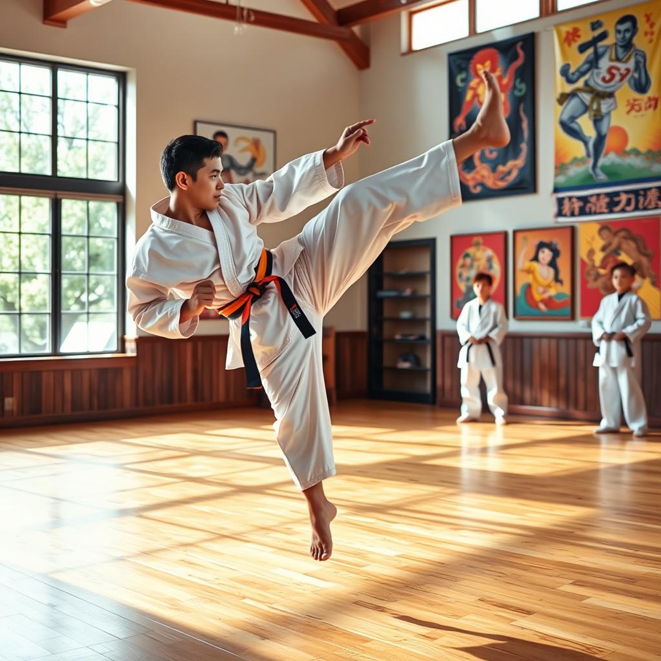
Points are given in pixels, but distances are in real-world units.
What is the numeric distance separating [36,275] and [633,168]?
5091mm

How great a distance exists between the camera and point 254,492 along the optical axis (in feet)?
14.4

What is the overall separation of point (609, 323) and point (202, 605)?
473 centimetres

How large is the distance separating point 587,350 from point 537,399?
683 millimetres

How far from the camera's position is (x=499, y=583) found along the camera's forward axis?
9.23ft

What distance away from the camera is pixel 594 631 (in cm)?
236

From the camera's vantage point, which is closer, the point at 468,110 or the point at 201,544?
the point at 201,544

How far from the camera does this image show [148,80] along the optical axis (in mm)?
7711

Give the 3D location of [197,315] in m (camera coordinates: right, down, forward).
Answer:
(-0.40, -0.05, 2.54)

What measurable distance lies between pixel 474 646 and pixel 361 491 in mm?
2117

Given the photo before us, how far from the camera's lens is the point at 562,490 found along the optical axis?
4340 mm

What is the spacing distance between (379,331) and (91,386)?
3.26m

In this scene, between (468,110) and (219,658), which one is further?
(468,110)

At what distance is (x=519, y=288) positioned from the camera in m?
7.84

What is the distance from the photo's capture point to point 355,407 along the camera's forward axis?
8422 mm

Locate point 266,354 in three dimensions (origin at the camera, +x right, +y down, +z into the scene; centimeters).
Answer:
(-20, 8, 271)

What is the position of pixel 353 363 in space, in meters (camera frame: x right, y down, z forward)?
(0.25, 0.35, 9.26)

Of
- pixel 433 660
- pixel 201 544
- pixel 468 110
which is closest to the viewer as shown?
pixel 433 660

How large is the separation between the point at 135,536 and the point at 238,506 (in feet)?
2.20

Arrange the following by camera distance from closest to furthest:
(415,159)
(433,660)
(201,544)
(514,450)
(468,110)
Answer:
(433,660), (415,159), (201,544), (514,450), (468,110)

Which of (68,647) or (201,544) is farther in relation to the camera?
(201,544)

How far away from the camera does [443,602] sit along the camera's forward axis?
2631 millimetres

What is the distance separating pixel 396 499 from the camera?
13.7ft
